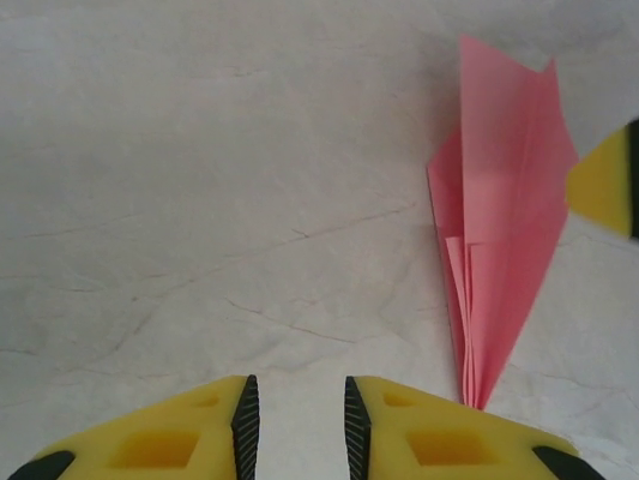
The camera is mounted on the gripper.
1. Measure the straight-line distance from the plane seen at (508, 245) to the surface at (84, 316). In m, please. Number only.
0.200
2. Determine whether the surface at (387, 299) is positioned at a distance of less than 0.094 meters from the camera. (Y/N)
N.
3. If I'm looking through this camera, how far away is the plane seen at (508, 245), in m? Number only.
0.246
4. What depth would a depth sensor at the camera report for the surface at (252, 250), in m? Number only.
0.199
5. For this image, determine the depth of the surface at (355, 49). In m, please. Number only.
0.241
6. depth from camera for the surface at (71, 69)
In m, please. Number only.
0.185
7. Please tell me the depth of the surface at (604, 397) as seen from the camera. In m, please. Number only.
0.257
